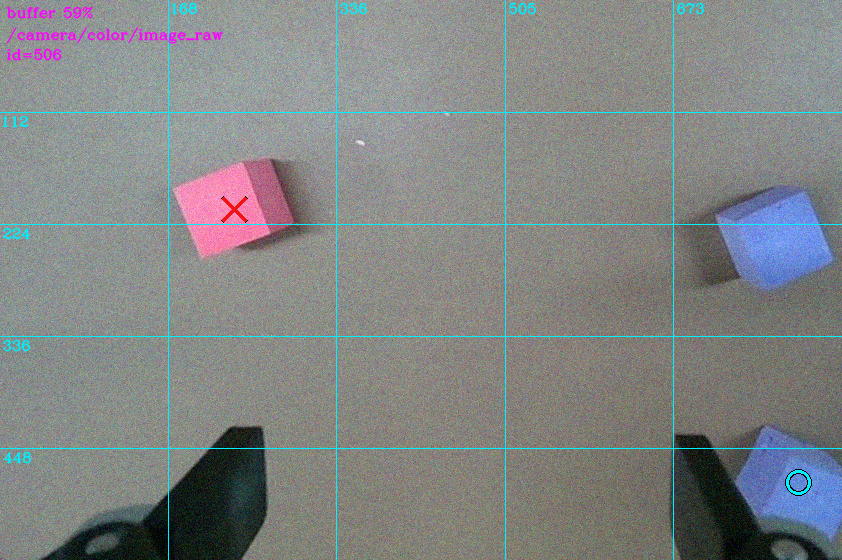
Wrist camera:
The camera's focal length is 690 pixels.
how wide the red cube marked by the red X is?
About 79 mm

